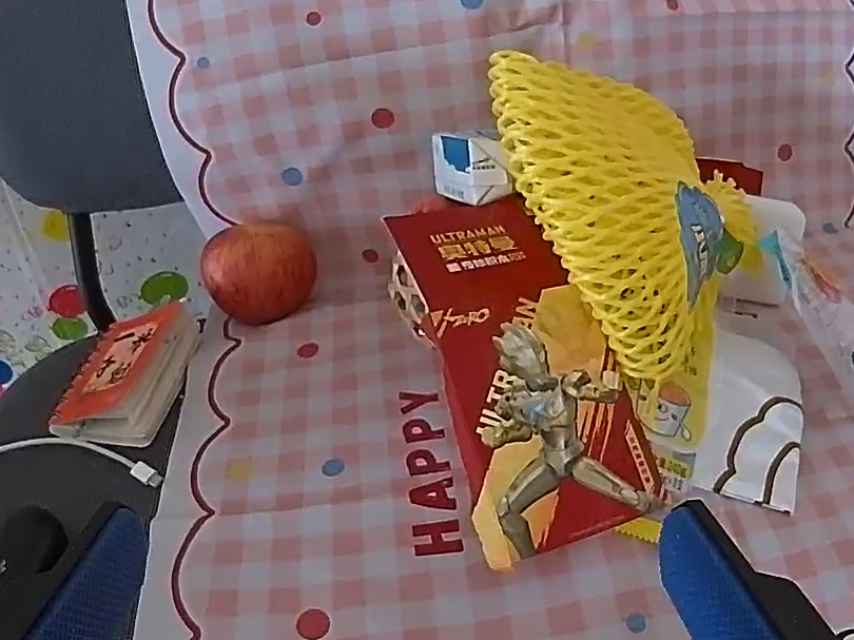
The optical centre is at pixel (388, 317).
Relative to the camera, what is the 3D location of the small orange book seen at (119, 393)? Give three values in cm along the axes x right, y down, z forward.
(-16.5, 3.8, 36.0)

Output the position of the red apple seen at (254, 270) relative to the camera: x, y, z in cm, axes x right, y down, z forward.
(-9.6, -3.9, 42.8)

